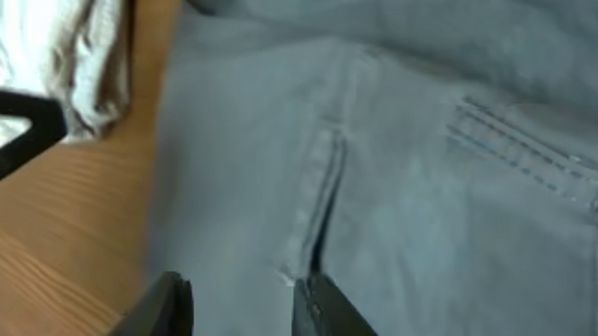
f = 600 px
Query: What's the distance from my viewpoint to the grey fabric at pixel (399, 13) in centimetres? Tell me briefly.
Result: Depth: 24.5 centimeters.
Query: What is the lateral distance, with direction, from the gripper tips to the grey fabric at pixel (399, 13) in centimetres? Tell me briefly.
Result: For the grey fabric at pixel (399, 13): 6.4 centimeters right.
